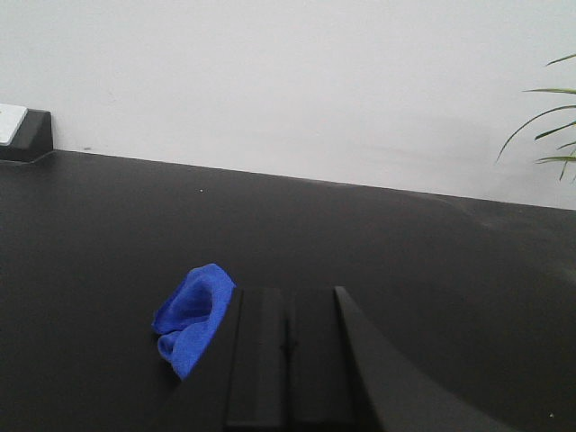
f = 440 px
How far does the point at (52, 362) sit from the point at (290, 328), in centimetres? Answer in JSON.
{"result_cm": 32.2}
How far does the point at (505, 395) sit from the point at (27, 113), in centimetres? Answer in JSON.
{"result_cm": 80.7}
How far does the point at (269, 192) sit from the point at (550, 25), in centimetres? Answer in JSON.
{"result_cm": 54.5}
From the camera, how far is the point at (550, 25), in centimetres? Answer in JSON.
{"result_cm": 75.2}
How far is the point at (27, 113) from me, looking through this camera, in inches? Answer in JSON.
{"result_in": 30.5}
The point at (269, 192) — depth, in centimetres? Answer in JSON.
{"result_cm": 76.7}
